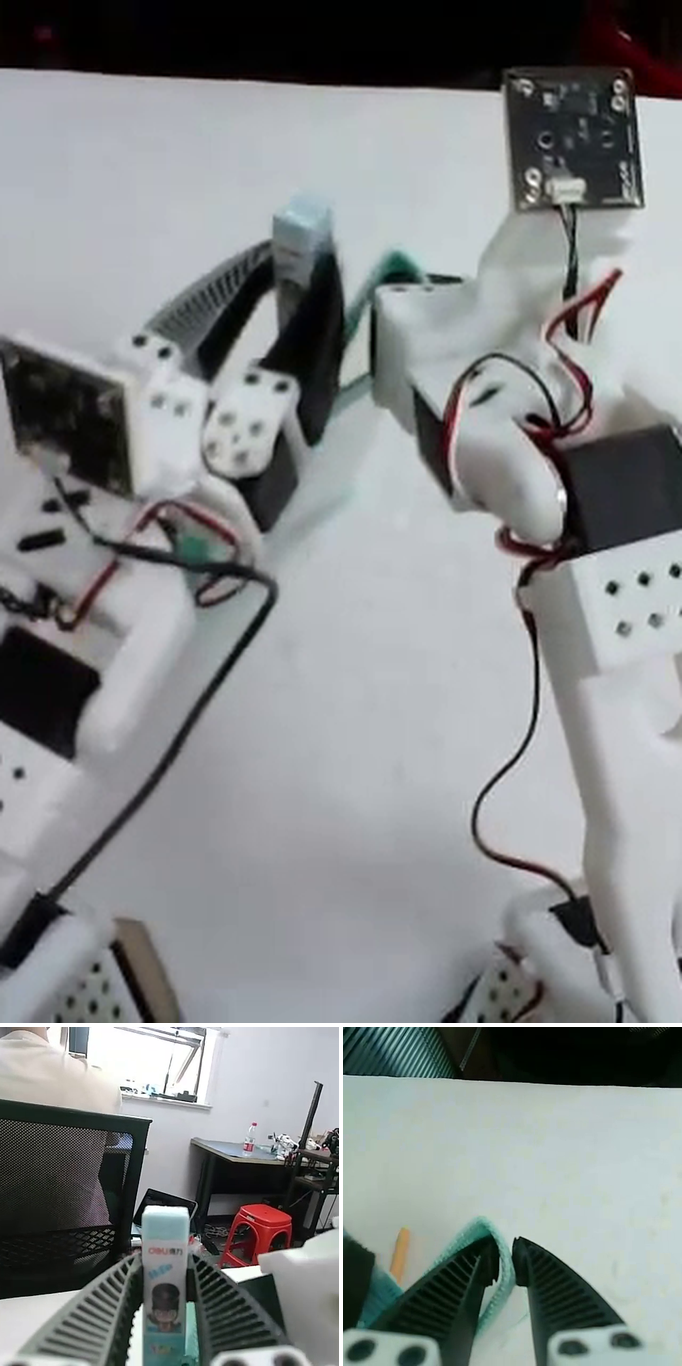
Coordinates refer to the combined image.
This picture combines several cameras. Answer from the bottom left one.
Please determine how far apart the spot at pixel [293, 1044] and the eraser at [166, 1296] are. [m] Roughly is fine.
Approx. 2.93 m.
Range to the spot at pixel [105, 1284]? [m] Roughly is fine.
Approx. 0.11 m.
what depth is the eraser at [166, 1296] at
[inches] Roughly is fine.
Approx. 5 in.
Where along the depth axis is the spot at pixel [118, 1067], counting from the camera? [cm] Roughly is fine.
Approx. 227 cm.
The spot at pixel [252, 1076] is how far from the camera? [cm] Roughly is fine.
Approx. 257 cm.
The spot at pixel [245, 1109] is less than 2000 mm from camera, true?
No.
